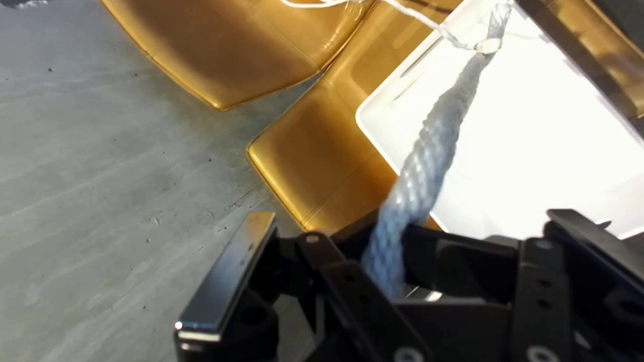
Relative to the camera, the white bin located at (x=543, y=125) sits at a depth of 639 mm.
The spot at pixel (x=319, y=117) appears at a camera distance of 775 mm.
Between the white bin located at (x=543, y=125) and the spot at pixel (x=22, y=13), the distance is 987 mm.
Of the two, the spot at pixel (x=22, y=13) and the spot at pixel (x=539, y=293), the one nearest the camera is the spot at pixel (x=539, y=293).
The spot at pixel (x=53, y=110) is at a depth of 620 mm.
